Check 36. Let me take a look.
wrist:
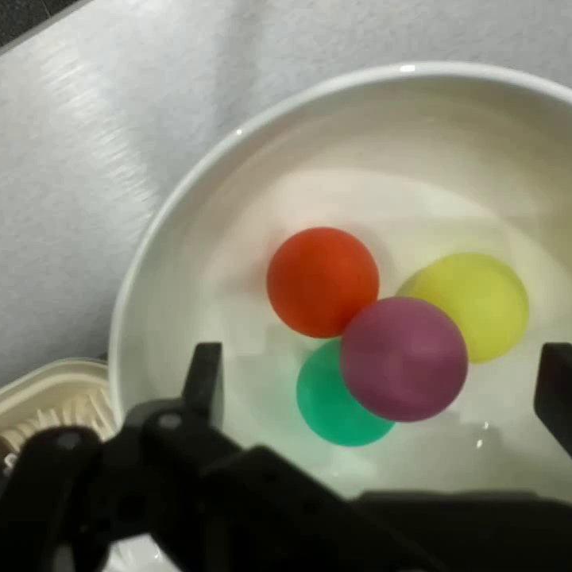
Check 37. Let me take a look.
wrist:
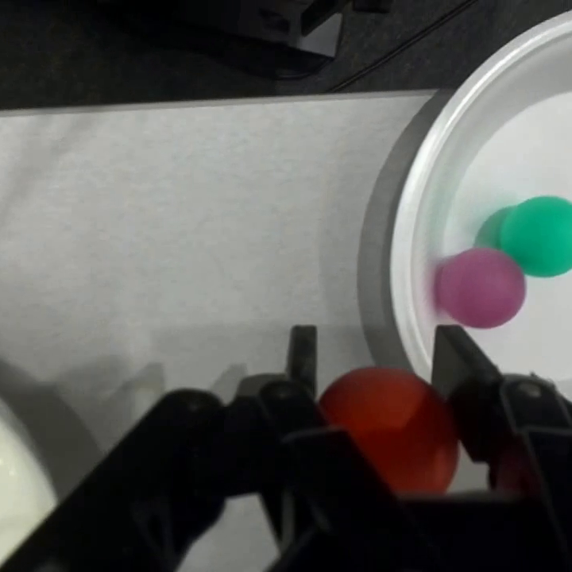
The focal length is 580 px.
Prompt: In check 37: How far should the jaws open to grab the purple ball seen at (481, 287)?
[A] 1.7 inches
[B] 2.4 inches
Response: A

